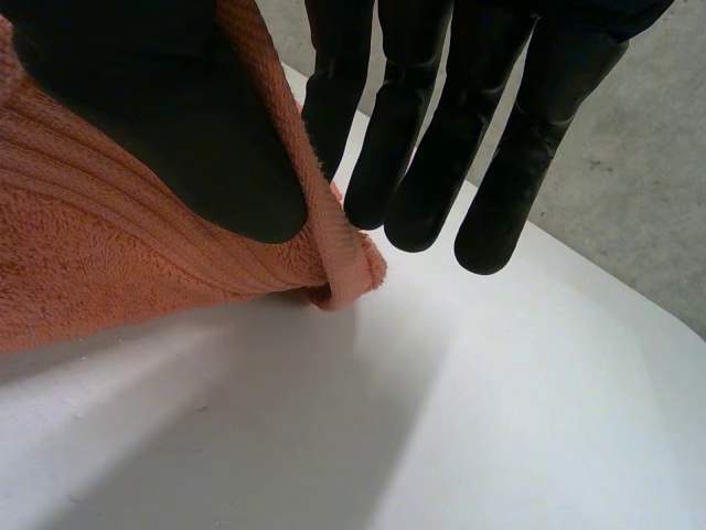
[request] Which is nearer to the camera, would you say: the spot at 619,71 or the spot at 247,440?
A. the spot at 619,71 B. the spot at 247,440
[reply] B. the spot at 247,440
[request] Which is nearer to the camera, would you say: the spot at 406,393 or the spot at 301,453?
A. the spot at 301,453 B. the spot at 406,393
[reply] A. the spot at 301,453
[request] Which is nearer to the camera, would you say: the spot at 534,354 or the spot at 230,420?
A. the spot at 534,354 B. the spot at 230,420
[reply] B. the spot at 230,420
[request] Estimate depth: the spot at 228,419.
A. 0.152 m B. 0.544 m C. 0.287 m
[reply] A. 0.152 m
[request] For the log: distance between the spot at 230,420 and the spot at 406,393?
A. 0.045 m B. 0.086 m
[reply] B. 0.086 m
